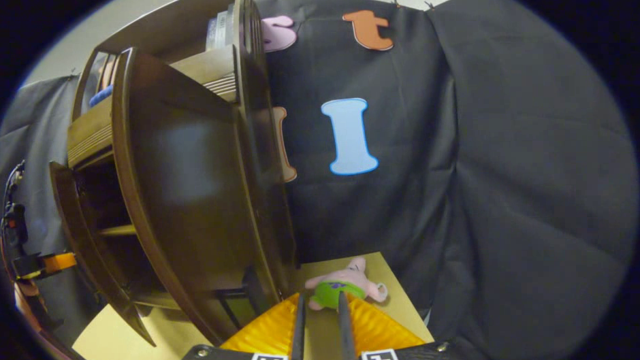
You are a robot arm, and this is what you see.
Prompt: Find the distance between pixel x=378, y=342 and the camera.
Response: Approx. 7.2 centimetres

Prompt: Work out how far pixel x=297, y=106 is from pixel x=492, y=239.
Response: Approx. 88.3 centimetres

Prompt: What's the z-distance of pixel x=384, y=156 from the camera?
Response: Approx. 72.8 centimetres

Prompt: Depth to pixel x=195, y=70, please.
Response: Approx. 29.7 centimetres

Prompt: Tell me if pixel x=327, y=68 is beyond 30 centimetres from the camera.
Response: Yes

Prompt: Tell me the distance from the viewpoint to pixel x=297, y=106.
Response: Approx. 69.5 centimetres

